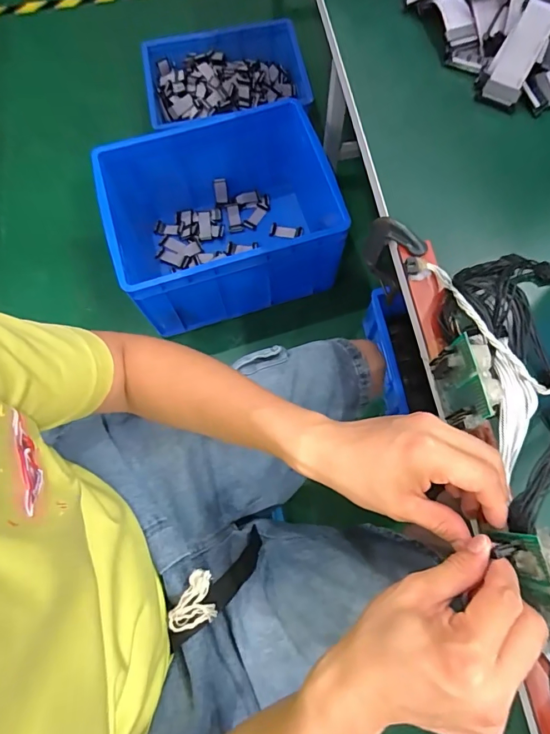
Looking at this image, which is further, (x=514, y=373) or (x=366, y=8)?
(x=366, y=8)

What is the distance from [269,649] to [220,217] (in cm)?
122.4

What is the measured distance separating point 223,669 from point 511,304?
43.1 centimetres

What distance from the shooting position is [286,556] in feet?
1.793

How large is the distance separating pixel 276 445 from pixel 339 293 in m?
0.985

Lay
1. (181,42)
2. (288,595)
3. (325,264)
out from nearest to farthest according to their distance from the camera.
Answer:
(288,595), (325,264), (181,42)

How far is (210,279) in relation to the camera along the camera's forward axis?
100.3 centimetres

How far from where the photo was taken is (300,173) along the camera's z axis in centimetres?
127.6

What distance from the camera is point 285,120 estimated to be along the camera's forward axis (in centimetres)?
110.8

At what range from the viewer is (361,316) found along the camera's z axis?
1226mm

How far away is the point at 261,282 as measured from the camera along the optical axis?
110.1 centimetres

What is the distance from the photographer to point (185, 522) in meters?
0.471

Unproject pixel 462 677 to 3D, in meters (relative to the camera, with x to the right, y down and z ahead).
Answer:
(0.099, 0.163, 0.226)

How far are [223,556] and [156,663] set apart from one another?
115mm

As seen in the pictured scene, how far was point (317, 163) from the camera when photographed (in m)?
1.210

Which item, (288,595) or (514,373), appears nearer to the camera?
(514,373)

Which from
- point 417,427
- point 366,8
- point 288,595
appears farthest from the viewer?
point 366,8

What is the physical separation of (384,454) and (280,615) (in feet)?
0.928

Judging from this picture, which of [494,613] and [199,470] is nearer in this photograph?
[494,613]

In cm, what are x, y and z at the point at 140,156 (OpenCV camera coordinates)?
(-35.9, -56.1, 114.3)

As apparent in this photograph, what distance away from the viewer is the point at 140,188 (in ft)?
3.978

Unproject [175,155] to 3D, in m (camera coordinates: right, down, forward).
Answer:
(-0.273, -0.580, 1.180)

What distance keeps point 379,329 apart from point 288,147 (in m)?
0.563
